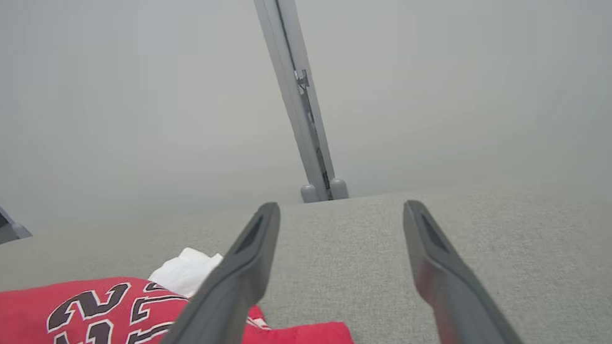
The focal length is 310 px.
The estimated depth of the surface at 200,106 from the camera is 70.3 cm.
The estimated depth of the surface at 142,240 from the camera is 47.9 cm.
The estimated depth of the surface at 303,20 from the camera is 57.9 cm.
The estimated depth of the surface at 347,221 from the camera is 40.2 cm.
